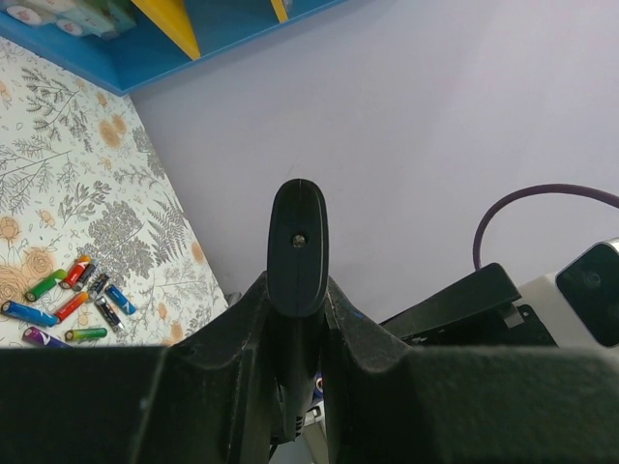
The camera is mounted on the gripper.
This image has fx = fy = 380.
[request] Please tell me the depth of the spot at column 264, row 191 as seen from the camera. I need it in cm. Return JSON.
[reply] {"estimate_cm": 69.6}
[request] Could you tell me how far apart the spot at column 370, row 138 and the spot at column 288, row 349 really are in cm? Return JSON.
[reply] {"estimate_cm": 61.1}
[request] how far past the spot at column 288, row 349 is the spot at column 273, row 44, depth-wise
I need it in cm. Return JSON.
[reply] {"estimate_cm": 51.9}
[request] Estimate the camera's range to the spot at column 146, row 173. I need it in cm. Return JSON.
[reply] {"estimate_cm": 57.7}
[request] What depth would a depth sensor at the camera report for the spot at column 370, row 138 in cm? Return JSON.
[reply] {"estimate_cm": 65.8}
